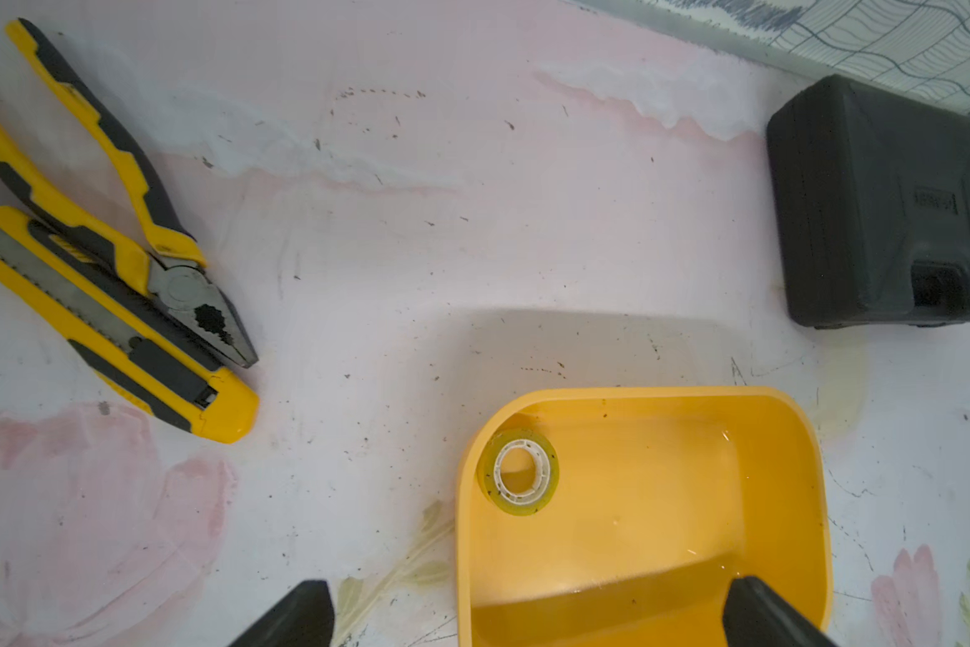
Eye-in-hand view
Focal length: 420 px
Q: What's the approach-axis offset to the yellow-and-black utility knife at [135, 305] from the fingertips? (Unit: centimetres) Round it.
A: Approximately 12 centimetres.
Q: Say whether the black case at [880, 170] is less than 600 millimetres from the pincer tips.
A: Yes
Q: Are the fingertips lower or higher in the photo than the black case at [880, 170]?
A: In the photo, the fingertips appear lower than the black case at [880, 170].
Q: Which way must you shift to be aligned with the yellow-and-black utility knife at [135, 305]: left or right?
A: It's left for the yellow-and-black utility knife at [135, 305].
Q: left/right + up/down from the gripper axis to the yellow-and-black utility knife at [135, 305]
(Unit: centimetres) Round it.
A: The gripper should go 18 centimetres left and 2 centimetres up.
